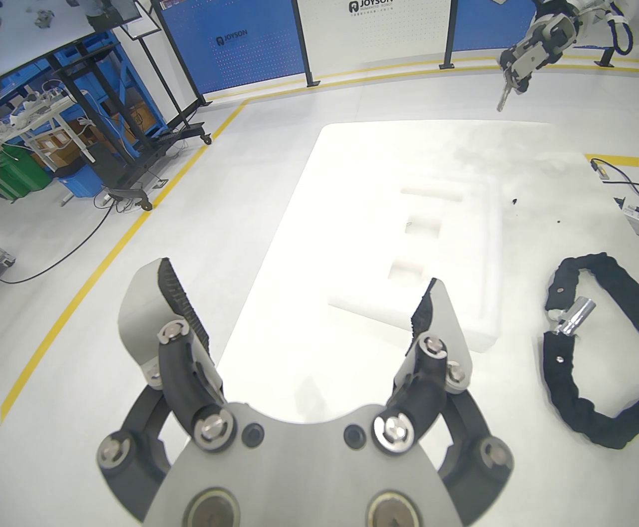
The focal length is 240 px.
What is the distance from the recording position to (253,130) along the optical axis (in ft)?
7.616

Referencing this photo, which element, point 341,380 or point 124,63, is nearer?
point 341,380

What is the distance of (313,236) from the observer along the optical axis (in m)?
0.427

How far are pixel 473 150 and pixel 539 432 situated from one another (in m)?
0.529

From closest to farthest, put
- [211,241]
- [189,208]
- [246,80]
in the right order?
[211,241] → [189,208] → [246,80]

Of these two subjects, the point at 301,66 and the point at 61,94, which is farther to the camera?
the point at 301,66

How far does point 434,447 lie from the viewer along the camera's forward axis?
226 millimetres

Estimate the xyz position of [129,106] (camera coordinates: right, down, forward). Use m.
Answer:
(-1.871, -1.710, 2.390)

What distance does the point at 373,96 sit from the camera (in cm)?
224.3

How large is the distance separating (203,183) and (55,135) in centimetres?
145.1

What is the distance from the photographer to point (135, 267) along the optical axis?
1.431 meters

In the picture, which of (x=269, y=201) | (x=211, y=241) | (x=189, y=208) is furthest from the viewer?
(x=189, y=208)

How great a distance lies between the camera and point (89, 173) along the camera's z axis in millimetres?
2160

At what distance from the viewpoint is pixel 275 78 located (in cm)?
281.2

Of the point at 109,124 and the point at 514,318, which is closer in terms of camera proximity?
the point at 514,318

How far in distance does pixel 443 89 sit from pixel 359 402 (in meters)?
2.759

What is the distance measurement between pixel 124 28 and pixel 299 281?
118.28 inches

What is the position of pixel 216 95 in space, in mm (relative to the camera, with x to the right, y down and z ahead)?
(-1204, -2341, 3150)

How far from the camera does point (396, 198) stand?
1.333 feet

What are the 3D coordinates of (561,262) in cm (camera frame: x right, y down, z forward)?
(34.9, -0.7, 30.4)

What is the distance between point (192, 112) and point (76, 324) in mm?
3010

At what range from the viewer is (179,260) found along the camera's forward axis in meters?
1.383

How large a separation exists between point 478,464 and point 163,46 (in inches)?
161.50
